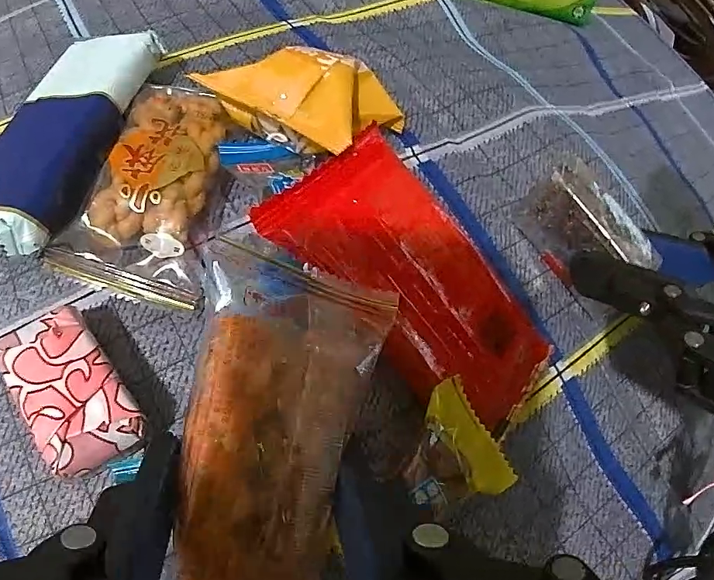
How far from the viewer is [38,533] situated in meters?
0.109

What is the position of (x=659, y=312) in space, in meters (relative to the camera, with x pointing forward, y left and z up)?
(0.144, -0.108, -0.005)

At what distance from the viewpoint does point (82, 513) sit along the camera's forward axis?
11.7 centimetres

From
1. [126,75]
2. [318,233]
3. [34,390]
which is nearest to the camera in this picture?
[34,390]

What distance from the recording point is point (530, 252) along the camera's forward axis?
0.198m

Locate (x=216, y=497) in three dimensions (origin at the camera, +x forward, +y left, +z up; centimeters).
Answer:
(9.2, 2.9, -4.4)

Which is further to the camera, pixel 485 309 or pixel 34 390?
pixel 485 309

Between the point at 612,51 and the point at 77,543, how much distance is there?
1.429 ft

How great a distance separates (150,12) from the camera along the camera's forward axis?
21.9 centimetres

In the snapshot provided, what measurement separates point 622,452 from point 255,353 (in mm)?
158

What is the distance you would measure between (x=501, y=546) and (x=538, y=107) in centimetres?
21.9

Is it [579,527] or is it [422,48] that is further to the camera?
[422,48]

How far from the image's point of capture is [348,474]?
0.321ft

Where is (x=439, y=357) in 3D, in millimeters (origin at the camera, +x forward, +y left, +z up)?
(147, -26, -20)

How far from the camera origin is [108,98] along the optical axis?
0.156 meters

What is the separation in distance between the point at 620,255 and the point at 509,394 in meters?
0.073

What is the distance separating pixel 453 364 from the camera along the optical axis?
14.9 centimetres

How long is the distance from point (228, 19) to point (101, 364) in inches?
7.97

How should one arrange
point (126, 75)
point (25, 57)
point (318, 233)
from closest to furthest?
point (318, 233), point (126, 75), point (25, 57)

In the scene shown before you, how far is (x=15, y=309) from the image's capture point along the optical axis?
0.137 m

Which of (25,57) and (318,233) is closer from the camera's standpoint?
(318,233)

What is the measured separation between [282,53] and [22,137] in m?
0.108

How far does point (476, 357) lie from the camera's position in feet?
0.502
